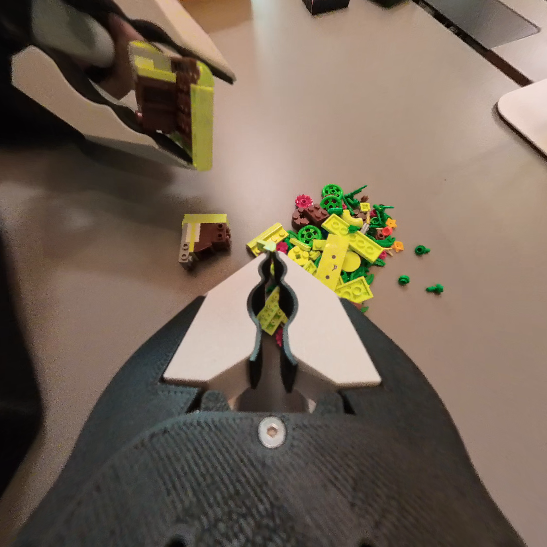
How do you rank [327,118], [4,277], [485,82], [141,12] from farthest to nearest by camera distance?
1. [485,82]
2. [327,118]
3. [4,277]
4. [141,12]

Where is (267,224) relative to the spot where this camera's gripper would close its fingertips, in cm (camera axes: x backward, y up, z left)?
(-4.2, 2.7, 0.5)

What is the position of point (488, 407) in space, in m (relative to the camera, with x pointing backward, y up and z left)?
(-0.150, -0.088, -0.141)

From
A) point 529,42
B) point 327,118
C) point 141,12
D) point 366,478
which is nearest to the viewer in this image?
point 366,478

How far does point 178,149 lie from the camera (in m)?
0.133

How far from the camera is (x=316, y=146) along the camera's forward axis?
22.6 centimetres

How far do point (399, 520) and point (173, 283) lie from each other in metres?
0.171

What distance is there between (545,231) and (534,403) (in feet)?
0.471

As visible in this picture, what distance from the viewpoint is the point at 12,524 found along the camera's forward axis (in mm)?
126

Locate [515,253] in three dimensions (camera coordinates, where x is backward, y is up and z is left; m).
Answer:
(-0.189, 0.016, -0.200)

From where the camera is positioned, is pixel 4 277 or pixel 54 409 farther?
pixel 4 277

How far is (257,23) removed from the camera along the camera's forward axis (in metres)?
0.295

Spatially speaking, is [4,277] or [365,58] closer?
[4,277]

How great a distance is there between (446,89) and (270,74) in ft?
0.653

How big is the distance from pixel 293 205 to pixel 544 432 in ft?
0.756

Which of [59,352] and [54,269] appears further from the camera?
[54,269]

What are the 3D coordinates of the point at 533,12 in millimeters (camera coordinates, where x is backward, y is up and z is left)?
(-316, 360, -358)

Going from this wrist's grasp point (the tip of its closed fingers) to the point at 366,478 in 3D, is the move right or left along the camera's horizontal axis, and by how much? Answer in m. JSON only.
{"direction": "right", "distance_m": 0.018}

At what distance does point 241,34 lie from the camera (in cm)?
28.7

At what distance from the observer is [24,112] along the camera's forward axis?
0.129m

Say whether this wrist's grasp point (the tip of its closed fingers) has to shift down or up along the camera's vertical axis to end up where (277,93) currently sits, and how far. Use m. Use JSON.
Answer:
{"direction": "up", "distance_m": 0.183}

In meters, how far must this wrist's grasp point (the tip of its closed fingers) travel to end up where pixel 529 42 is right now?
0.450

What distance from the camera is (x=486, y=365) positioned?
0.159 metres

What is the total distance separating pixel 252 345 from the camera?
2.91 inches

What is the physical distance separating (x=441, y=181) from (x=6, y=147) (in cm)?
41.0

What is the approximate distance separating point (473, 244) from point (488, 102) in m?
0.188

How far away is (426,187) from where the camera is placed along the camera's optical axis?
0.211 m
